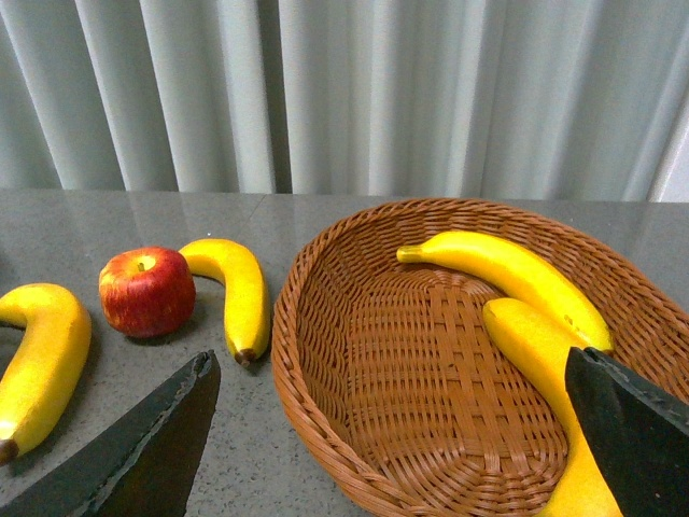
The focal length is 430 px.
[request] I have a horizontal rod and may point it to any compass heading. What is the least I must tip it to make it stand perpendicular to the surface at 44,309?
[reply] 83°.
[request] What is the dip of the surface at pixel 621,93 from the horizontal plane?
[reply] 88°.
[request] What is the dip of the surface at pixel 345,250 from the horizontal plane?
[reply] 73°.
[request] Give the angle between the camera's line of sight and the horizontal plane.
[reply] 29°.
